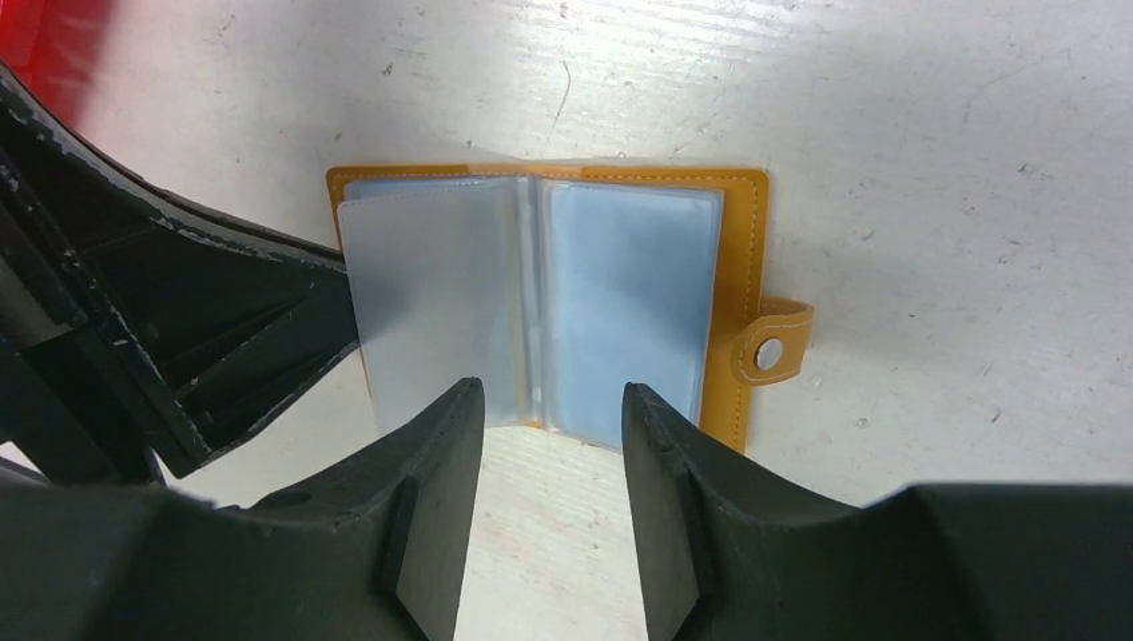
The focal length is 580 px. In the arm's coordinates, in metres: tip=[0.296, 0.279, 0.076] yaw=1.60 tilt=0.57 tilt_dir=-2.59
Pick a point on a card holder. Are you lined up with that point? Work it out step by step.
Card holder: at (556, 281)
Spot straight below the gripper: (603, 314)
Gap right in the image ≈ -0.019 m
Gap up in the image ≈ 0.010 m
Image right, in the arm's axes = (cos(yaw), sin(yaw)) = (cos(1.60), sin(1.60)) = (-0.029, 1.000)
Image up, in the arm's axes = (-sin(yaw), cos(yaw)) = (-1.000, -0.029)
Move = gap right · image right + gap up · image up = -0.019 · (-0.029, 1.000) + 0.010 · (-1.000, -0.029) = (-0.009, -0.019) m
New position = tip + move = (0.296, 0.279) + (-0.009, -0.019) = (0.287, 0.260) m
Distance to move = √((-0.009)² + (-0.019)²) = 0.021 m
Lined up (within 0.02 m)? 0.021 ≥ 0.02, so no
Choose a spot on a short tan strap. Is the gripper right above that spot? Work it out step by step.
Short tan strap: at (768, 347)
Spot straight below the gripper: (603, 314)
Gap right in the image ≈ 0.053 m
Gap up in the image ≈ 0.004 m
Image right, in the arm's axes = (cos(yaw), sin(yaw)) = (cos(1.60), sin(1.60)) = (-0.029, 1.000)
Image up, in the arm's axes = (-sin(yaw), cos(yaw)) = (-1.000, -0.029)
Move = gap right · image right + gap up · image up = 0.053 · (-0.029, 1.000) + 0.004 · (-1.000, -0.029) = (-0.006, 0.053) m
New position = tip + move = (0.296, 0.279) + (-0.006, 0.053) = (0.290, 0.332) m
Distance to move = √((-0.006)² + 0.053²) = 0.053 m
Lined up (within 0.02 m)? 0.053 ≥ 0.02, so no
